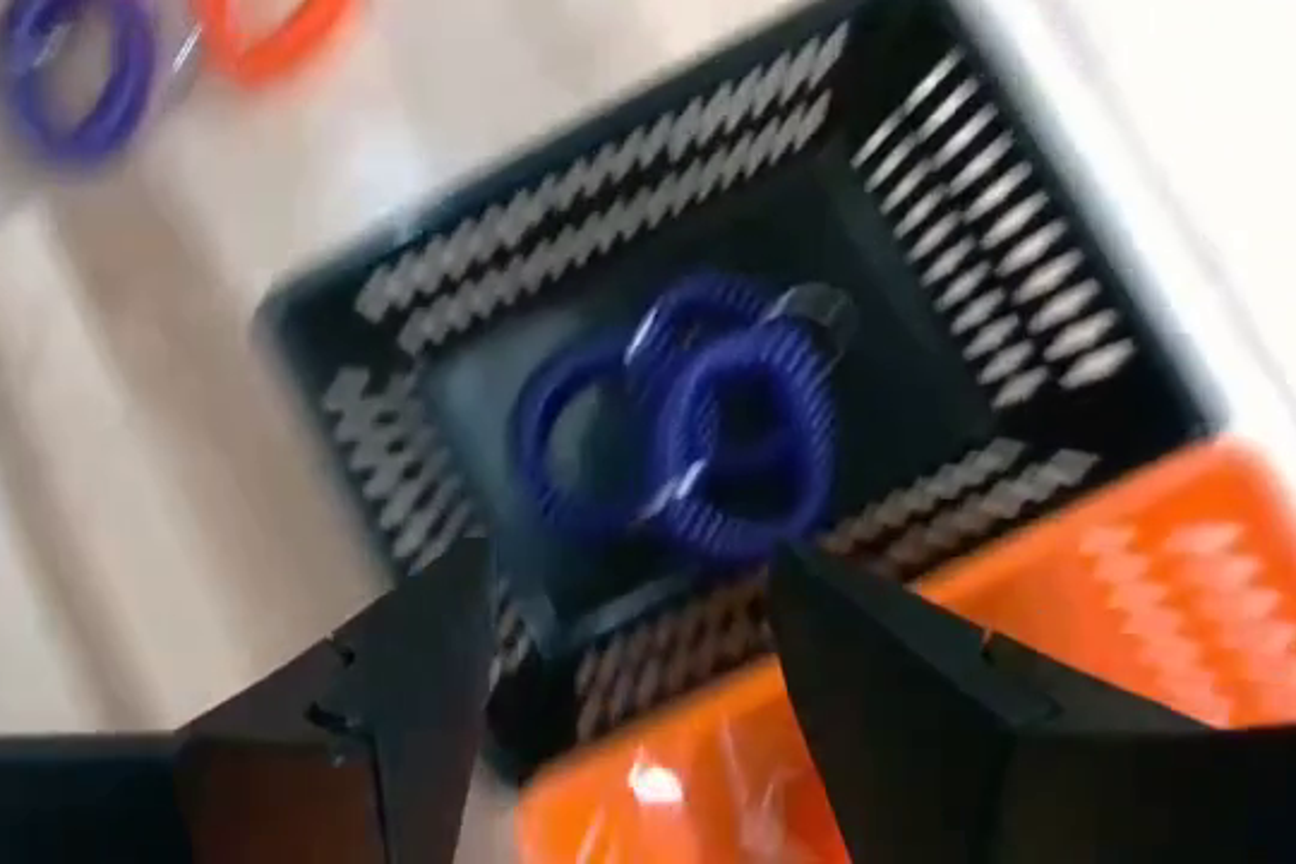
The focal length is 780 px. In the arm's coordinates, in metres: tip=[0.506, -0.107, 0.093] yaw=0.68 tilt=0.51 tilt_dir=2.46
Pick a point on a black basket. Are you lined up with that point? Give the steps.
Black basket: at (752, 286)
Going straight down, the gripper lands at: (650, 557)
Gap right in the image ≈ 0.027 m
Gap up in the image ≈ 0.068 m
Image right, in the arm's axes = (cos(yaw), sin(yaw)) = (cos(0.68), sin(0.68)) = (0.778, 0.629)
Image up, in the arm's axes = (-sin(yaw), cos(yaw)) = (-0.629, 0.778)
Move = gap right · image right + gap up · image up = 0.027 · (0.778, 0.629) + 0.068 · (-0.629, 0.778) = (-0.022, 0.070) m
New position = tip + move = (0.506, -0.107) + (-0.022, 0.070) = (0.484, -0.037) m
Length of the move = √((-0.022)² + 0.070²) = 0.073 m
Lined up (within 0.02 m)? 0.073 ≥ 0.02, so no
